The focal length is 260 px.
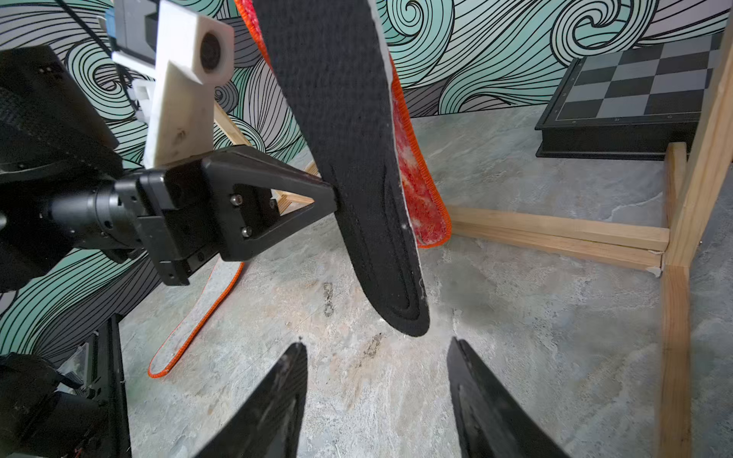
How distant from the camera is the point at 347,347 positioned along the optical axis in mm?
294

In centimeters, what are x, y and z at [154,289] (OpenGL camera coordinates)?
(-56.7, -15.3, -66.5)

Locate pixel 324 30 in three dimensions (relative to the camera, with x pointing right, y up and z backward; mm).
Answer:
(-19, 72, -101)

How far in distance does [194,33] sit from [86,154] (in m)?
0.109

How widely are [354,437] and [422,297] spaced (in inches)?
6.39

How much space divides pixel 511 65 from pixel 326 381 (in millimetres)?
543

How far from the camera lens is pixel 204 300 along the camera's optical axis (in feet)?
1.585

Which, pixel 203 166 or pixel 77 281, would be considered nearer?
pixel 203 166

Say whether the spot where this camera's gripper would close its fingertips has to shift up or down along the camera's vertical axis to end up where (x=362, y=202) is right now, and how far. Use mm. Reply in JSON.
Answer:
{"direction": "up", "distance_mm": 63}

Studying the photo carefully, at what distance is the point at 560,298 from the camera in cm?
23.3

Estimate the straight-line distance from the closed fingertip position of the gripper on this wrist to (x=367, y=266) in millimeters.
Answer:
81

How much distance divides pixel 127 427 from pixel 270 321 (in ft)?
0.781

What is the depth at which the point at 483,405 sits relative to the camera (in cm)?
6.4

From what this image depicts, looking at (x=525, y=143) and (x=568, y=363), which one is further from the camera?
(x=525, y=143)

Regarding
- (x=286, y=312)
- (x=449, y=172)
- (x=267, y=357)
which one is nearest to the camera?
(x=267, y=357)

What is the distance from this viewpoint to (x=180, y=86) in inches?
6.02

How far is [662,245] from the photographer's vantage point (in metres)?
0.201

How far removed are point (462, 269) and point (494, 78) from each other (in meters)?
0.380

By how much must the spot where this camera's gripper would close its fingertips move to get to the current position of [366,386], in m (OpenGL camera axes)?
(-0.007, -0.098, -0.162)

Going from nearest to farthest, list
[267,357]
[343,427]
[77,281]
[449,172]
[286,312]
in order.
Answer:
[343,427] < [267,357] < [286,312] < [449,172] < [77,281]

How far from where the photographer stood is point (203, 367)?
373 mm

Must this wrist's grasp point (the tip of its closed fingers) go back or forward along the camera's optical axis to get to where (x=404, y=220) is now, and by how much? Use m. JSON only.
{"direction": "forward", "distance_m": 0.040}

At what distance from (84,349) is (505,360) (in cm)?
81.7

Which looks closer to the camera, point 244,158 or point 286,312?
point 244,158

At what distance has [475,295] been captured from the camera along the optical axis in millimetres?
270

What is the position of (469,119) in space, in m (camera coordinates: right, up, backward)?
(0.190, 0.195, -0.504)

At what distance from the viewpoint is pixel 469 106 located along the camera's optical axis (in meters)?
0.547
